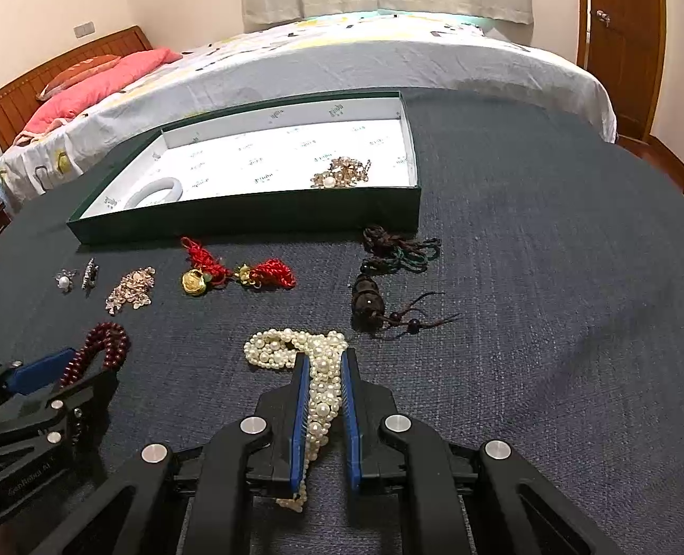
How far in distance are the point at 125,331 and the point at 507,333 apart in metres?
0.232

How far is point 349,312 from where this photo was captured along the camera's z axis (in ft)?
0.567

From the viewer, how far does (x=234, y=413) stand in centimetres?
13.9

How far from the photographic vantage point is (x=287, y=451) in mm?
68

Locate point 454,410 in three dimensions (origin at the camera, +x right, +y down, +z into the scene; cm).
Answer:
(5.1, 5.9, 13.0)

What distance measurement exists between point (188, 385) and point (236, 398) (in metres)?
0.031

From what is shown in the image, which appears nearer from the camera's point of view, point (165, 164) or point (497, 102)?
point (165, 164)

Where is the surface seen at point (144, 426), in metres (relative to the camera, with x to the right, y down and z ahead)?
(-0.104, 0.079, 0.135)

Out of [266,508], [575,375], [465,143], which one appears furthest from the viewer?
[465,143]

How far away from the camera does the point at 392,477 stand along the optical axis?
6.1cm

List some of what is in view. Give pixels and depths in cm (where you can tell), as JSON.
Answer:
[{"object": "bed", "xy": [322, 60], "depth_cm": 47.7}, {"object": "white pearl necklace", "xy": [316, 377]}]

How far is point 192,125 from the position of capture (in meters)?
0.366

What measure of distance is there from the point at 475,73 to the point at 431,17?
138.2 cm

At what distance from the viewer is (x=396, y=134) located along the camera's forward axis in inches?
12.36

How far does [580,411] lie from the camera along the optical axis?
0.377 ft

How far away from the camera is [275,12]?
138.8 centimetres

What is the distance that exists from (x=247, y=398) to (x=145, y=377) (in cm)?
6.8

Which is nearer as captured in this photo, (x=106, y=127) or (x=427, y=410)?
(x=427, y=410)
